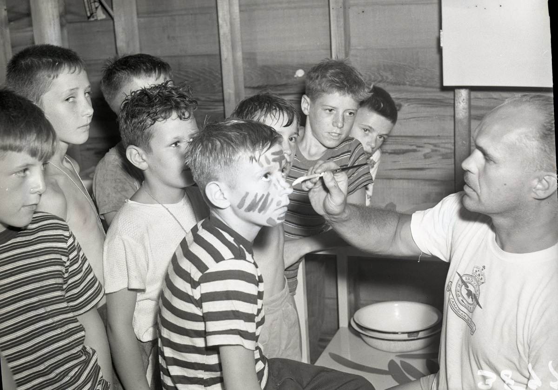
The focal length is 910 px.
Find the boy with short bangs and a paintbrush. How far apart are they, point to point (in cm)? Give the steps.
Boy with short bangs: at (148, 225), depth ≈ 197.4 cm
Paintbrush: at (331, 171), depth ≈ 197.5 cm
Offset in the image plane ≈ 41.6 cm
Depth offset = 197.5 − 197.4 = 0.1 cm
Straight-line distance = √(offset in the image plane² + depth offset²) = √(41.6² + 0.1²) = 41.6 cm
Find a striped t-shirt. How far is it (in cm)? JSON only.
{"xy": [209, 307], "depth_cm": 162.8}
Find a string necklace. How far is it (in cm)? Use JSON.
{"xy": [80, 188], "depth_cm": 211.5}
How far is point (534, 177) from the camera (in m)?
1.752
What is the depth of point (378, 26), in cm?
268.8
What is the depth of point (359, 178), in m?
2.369
